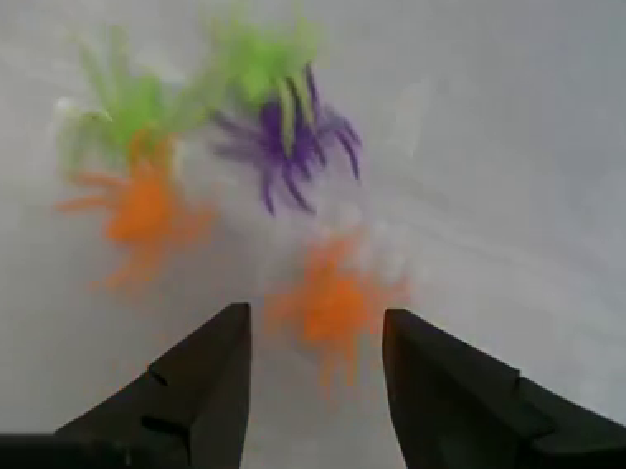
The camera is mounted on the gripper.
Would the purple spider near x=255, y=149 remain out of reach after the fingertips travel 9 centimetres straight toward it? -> no
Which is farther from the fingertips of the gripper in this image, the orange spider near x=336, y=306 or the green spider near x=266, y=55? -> the green spider
